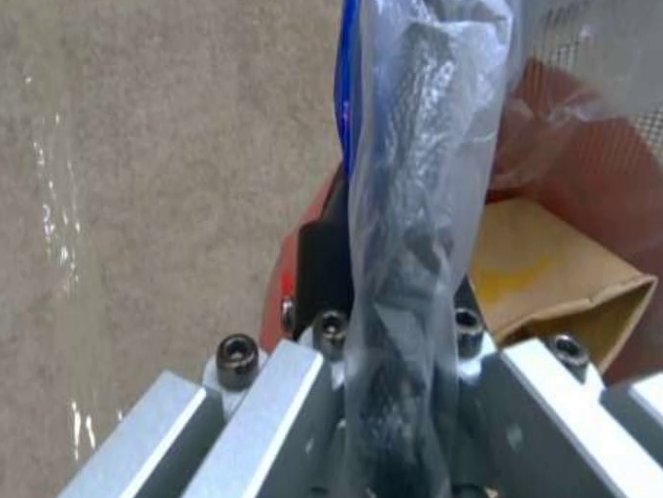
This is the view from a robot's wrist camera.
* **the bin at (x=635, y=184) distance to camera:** 20.7 cm
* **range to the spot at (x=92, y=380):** 42.1 cm
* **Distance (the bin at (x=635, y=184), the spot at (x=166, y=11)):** 52.1 cm
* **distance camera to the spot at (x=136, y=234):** 46.8 cm
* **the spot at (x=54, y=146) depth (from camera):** 47.5 cm
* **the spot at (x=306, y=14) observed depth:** 60.7 cm
